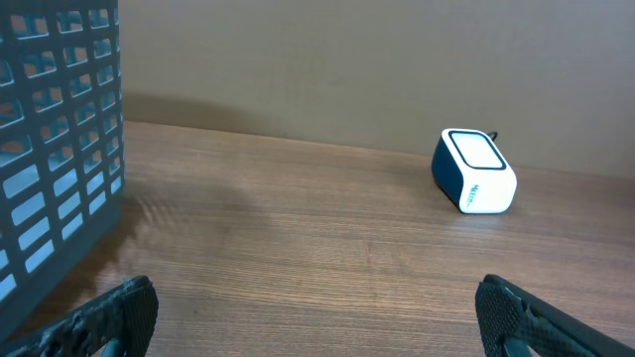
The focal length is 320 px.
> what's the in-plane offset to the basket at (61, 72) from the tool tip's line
The move is 18.3 cm to the left and 4.1 cm up.
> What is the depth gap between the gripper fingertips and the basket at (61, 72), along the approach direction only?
16.6 cm forward.
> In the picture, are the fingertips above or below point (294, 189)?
In the picture, the fingertips are below point (294, 189).
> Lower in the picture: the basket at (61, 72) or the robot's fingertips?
In the picture, the robot's fingertips appear lower than the basket at (61, 72).
